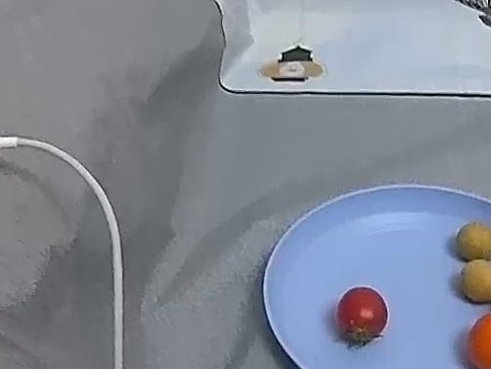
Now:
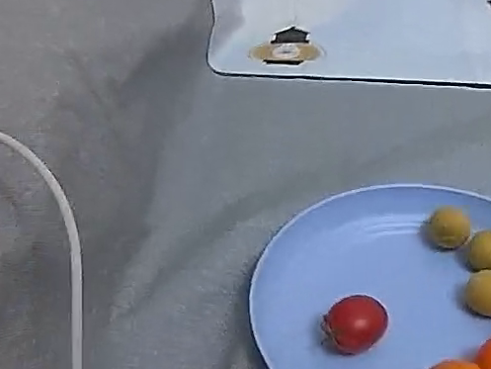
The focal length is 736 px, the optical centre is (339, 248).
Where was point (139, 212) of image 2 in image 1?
[164, 216]
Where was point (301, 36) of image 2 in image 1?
[305, 54]
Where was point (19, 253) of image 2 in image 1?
[64, 248]
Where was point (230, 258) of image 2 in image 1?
[245, 254]
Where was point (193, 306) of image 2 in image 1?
[214, 297]
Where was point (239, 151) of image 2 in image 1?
[252, 162]
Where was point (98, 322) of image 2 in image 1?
[130, 312]
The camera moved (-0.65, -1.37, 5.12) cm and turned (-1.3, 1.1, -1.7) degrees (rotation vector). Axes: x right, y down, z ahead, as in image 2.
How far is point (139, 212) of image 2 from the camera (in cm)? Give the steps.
In image 1: (164, 216)
Lens distortion: too large to triangulate
Depth by eye ≈ 42.5 cm
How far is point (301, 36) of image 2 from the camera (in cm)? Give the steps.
In image 1: (305, 54)
Lens distortion: too large to triangulate
Depth by eye ≈ 64.4 cm
